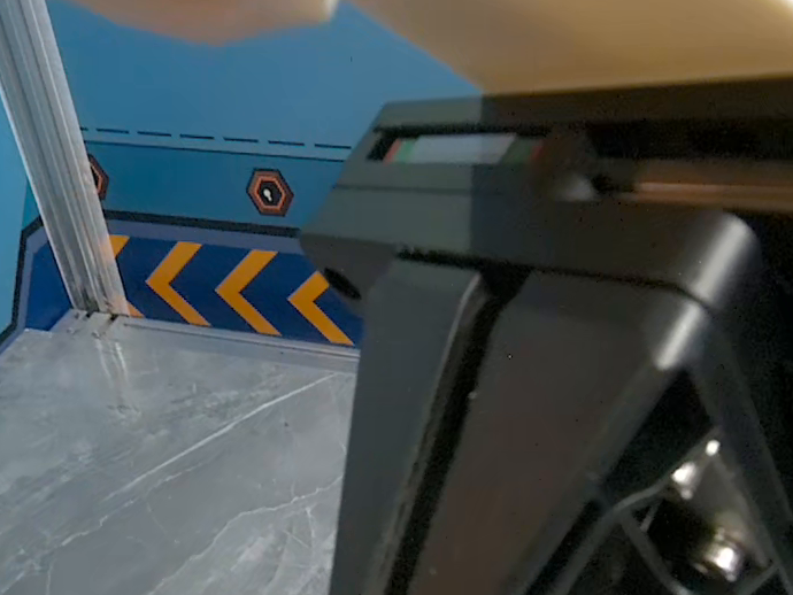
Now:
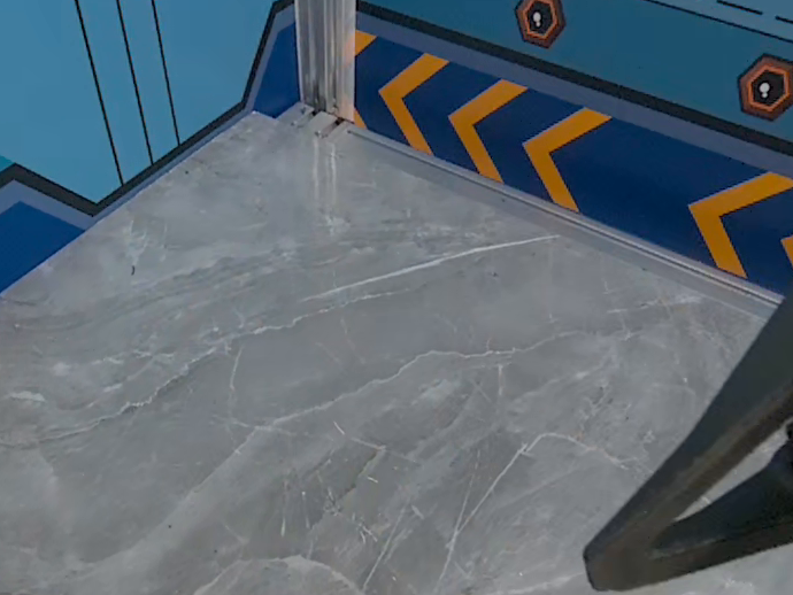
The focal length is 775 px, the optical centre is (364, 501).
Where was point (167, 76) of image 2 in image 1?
out of view
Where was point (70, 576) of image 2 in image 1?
out of view
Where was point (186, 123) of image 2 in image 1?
out of view
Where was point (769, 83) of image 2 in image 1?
hidden
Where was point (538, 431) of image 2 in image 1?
hidden
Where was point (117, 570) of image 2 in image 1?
out of view
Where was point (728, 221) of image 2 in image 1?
hidden
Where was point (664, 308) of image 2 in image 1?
hidden
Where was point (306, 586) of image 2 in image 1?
out of view
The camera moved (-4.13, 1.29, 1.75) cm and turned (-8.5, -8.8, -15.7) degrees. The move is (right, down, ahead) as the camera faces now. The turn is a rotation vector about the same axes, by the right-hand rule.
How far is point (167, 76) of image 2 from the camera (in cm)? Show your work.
Same point in image 1: out of view, so can't triangulate
Depth by eye ≈ 65.8 cm
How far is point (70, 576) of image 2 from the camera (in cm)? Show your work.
Same point in image 1: out of view, so can't triangulate
Depth by eye ≈ 46.3 cm
